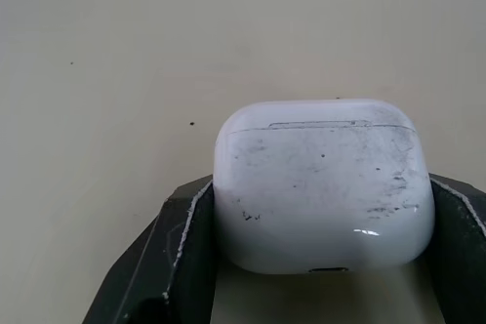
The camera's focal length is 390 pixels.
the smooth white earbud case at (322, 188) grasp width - 1.8 in
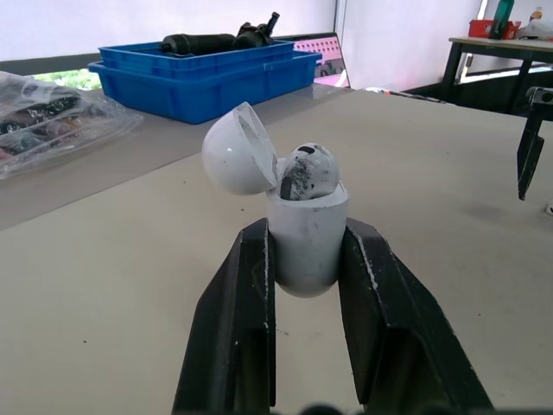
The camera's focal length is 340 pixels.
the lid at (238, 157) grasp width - 0.7 in
